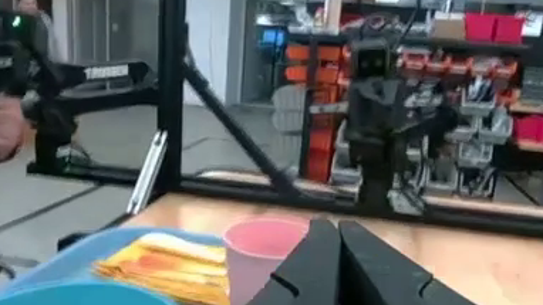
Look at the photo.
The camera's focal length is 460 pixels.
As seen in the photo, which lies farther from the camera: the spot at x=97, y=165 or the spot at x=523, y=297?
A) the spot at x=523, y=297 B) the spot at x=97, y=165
B) the spot at x=97, y=165
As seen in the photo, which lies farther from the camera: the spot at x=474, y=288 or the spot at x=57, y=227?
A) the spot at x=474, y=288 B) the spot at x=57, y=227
B) the spot at x=57, y=227
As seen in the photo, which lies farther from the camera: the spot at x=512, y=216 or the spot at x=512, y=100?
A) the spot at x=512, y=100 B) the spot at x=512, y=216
A) the spot at x=512, y=100
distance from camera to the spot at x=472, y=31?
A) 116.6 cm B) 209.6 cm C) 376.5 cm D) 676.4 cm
B) 209.6 cm
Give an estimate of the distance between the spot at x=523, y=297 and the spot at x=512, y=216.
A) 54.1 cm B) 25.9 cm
B) 25.9 cm
